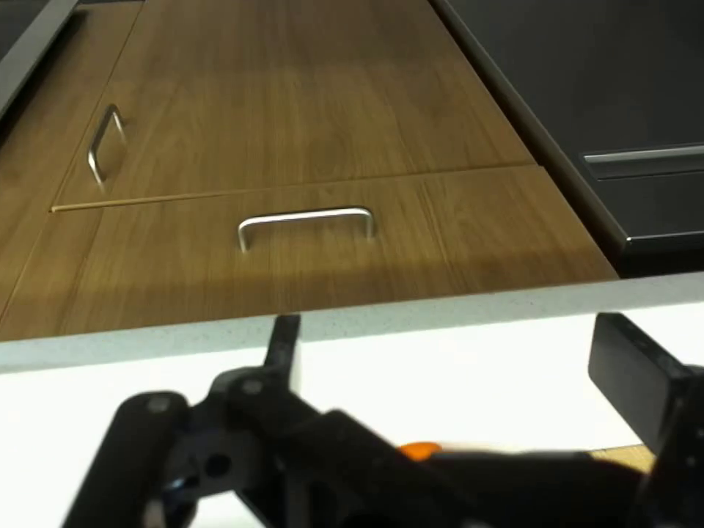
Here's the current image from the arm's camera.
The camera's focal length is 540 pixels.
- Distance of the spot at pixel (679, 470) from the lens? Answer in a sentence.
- The camera is separated from the spot at pixel (679, 470) by 8.4 cm.
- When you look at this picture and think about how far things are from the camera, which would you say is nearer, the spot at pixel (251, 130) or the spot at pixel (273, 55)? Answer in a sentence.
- Looking at the spot at pixel (251, 130) and the spot at pixel (273, 55), what sits nearer the lens is the spot at pixel (251, 130).
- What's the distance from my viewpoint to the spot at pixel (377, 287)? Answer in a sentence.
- From the viewpoint of this photo, the spot at pixel (377, 287) is 39.7 cm away.
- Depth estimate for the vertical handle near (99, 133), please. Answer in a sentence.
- The vertical handle near (99, 133) appears at a camera distance of 50.8 cm.
